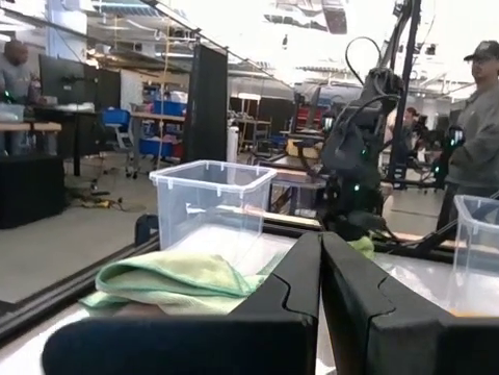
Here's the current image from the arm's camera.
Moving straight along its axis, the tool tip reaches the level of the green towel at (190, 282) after two hundred sixty-four millimetres.
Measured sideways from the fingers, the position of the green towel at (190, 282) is one hundred thirty-nine millimetres to the left.
